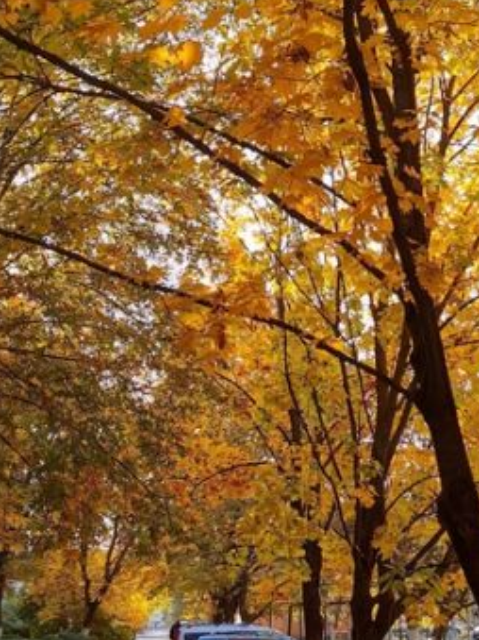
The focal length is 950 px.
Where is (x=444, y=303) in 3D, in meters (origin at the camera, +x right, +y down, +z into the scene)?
(1.75, -0.14, 8.04)

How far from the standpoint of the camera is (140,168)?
6547mm

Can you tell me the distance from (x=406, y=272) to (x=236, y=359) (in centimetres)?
930

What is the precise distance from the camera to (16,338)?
1388 centimetres

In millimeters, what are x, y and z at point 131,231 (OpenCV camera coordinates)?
(-1357, -1110, 12111)

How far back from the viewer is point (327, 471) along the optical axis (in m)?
11.1

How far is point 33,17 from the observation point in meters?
6.97

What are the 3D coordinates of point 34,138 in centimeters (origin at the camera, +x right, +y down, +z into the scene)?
(-226, -200, 1076)

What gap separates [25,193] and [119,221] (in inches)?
54.9

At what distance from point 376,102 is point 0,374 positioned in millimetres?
9557

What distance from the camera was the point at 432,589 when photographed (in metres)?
8.84

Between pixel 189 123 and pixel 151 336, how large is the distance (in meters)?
7.12

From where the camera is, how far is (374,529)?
9961 millimetres

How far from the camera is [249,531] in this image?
40.8 feet

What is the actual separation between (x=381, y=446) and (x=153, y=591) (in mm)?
36581

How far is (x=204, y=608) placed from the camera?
53.6 m

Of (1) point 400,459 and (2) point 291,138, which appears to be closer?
(2) point 291,138

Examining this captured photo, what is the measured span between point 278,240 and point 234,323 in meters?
4.86

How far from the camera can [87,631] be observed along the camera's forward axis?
3829 centimetres

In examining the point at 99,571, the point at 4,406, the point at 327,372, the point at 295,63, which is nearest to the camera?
the point at 295,63

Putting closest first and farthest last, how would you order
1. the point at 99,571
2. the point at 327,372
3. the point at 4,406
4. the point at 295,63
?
the point at 295,63 → the point at 327,372 → the point at 4,406 → the point at 99,571

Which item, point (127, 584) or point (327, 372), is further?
point (127, 584)

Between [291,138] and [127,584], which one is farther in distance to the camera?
[127,584]
